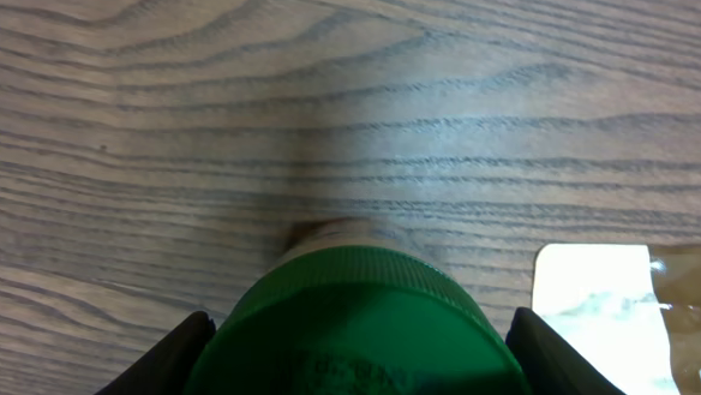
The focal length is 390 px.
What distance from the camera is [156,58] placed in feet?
0.478

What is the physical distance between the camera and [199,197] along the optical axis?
0.492 ft

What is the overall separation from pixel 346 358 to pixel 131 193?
12.2cm

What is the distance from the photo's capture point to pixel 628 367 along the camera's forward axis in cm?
14.0

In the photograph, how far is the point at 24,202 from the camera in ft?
0.491

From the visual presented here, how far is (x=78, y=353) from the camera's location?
15.5 cm

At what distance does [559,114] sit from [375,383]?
12.9 centimetres

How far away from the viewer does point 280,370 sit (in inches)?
2.60

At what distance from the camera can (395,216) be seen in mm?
151

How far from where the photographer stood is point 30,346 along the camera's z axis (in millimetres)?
154

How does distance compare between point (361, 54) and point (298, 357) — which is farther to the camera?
point (361, 54)

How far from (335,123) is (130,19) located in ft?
0.283

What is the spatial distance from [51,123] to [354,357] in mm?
152

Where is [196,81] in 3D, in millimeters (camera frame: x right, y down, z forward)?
(-58, -44, 146)

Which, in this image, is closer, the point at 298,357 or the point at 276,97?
the point at 298,357

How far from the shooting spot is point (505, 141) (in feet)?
0.489

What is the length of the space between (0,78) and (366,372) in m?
0.175

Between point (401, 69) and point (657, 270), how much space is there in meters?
0.125

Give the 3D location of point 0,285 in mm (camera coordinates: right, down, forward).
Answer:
(-139, 35, 152)

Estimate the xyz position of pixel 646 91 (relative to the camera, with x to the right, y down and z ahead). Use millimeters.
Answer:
(113, -40, 148)

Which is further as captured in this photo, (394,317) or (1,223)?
(1,223)
